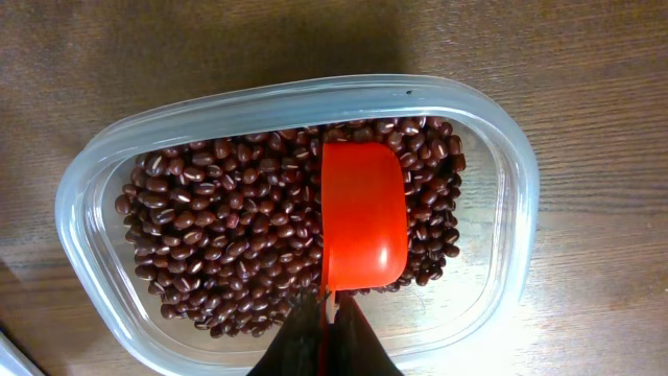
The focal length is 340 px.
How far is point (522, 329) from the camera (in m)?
0.239
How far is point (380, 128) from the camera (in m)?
0.123
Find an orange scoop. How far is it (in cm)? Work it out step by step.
Position in the image: (362, 197)
Edge pixels: (363, 144), (365, 287)
Size in the image = sqrt((365 - 363)**2 + (287 - 144)**2) = 143 px
Actual size ~ 5.0 cm
Distance from the camera = focal length * actual size / size in the image = 340 * 5.0 / 143 = 11.9 cm
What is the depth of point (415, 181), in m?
0.132
